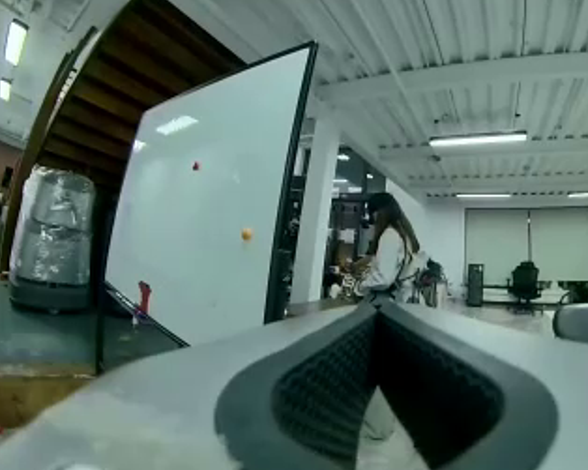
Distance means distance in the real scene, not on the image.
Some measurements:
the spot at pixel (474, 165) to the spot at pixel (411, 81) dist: 2.34 m
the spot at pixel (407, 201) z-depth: 4.41 m
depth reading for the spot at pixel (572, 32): 1.08 m
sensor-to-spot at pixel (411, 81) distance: 2.11 m
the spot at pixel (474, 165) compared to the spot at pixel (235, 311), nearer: The spot at pixel (235, 311)
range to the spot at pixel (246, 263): 0.71 m
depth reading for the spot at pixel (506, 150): 2.95 m
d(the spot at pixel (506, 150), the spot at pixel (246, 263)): 3.83 m
